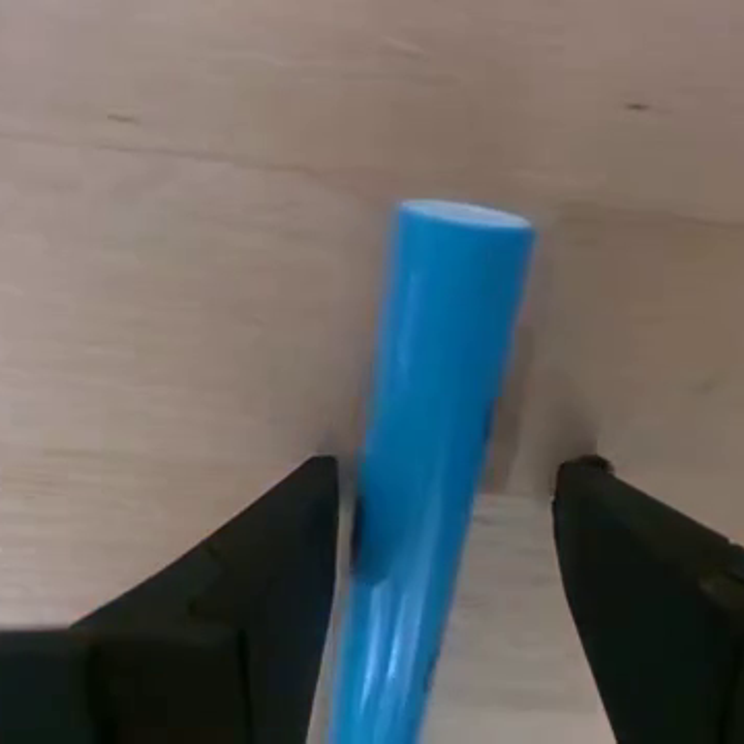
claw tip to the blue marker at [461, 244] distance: 0.04 m
